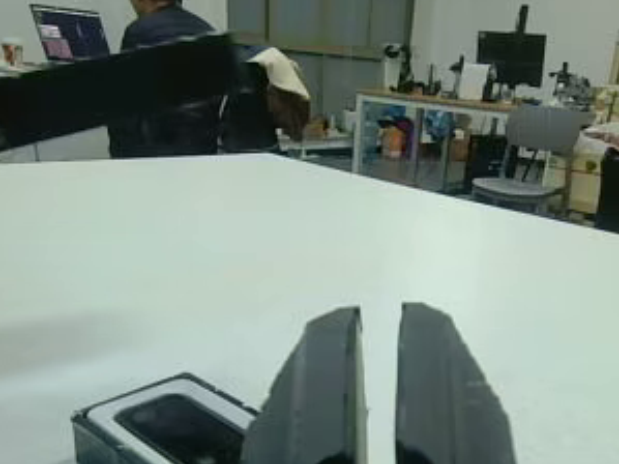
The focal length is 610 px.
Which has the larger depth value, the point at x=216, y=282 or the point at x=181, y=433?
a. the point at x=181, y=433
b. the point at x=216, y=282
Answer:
b
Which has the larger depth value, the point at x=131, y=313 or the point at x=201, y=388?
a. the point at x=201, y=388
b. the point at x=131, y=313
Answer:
b
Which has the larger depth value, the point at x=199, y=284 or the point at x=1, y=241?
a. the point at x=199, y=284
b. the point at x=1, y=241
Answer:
b
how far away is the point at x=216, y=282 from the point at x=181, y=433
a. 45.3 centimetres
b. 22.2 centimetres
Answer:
b
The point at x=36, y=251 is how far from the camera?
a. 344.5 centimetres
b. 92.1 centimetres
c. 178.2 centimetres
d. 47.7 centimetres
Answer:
d
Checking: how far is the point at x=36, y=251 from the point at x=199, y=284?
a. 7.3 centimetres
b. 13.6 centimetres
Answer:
b
